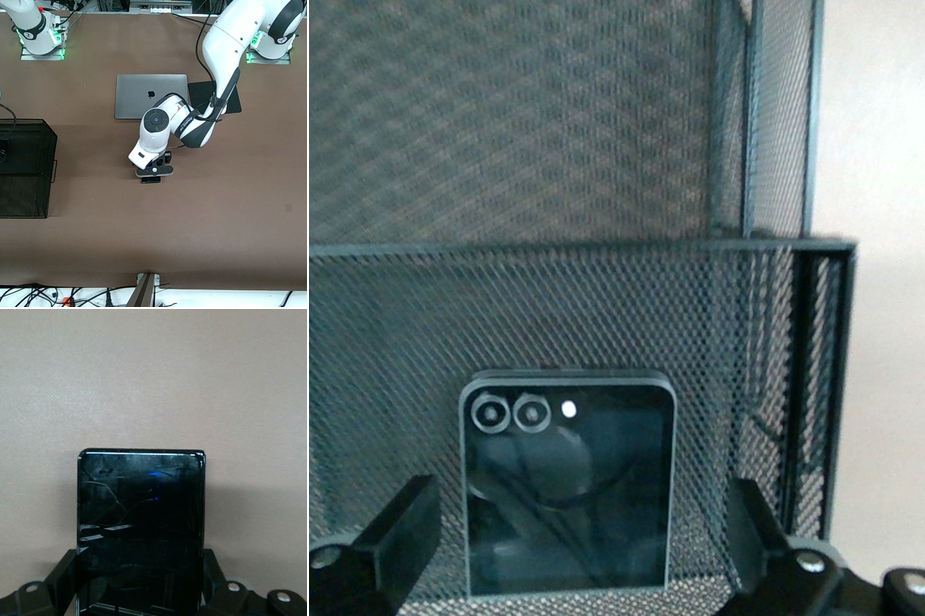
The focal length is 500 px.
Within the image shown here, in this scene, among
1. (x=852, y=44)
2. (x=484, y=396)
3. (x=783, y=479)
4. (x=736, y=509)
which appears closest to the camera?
(x=736, y=509)

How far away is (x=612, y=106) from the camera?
27.3 cm

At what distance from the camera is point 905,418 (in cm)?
33.5

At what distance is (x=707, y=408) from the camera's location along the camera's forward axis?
0.991 ft

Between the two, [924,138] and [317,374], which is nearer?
[317,374]

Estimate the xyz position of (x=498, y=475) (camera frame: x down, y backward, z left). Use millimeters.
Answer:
(57, -169, 41)

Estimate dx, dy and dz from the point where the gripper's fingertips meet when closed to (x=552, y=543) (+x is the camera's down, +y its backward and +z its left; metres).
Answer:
(0.024, -0.013, 0.014)

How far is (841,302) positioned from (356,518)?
300mm

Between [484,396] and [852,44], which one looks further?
[852,44]

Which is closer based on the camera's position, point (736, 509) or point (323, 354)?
point (736, 509)

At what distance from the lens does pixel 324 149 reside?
10.35 inches

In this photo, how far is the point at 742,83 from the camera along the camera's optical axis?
0.767ft

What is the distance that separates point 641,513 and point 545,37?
23.7 centimetres

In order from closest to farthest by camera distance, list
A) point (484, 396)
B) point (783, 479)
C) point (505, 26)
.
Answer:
point (484, 396) → point (783, 479) → point (505, 26)

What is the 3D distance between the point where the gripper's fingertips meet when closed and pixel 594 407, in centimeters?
2.7

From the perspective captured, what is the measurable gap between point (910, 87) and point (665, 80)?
5.81 inches

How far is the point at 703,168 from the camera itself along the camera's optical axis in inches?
11.22

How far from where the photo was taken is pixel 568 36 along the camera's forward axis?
0.862 feet

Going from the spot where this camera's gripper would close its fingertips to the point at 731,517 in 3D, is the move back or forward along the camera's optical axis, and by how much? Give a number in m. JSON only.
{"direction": "back", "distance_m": 0.022}

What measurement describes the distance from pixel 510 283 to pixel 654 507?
0.152 metres

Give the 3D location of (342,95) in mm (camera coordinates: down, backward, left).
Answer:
(-111, -258, 143)

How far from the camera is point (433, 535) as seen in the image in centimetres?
14.6

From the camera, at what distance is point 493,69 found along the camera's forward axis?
26.3 centimetres

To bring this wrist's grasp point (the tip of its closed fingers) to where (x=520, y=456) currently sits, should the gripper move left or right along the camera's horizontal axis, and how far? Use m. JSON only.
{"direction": "left", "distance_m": 0.024}

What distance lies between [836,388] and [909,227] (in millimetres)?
202

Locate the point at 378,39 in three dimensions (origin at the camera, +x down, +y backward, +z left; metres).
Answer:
(-0.138, -0.254, 0.122)

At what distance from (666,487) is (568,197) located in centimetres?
17.0
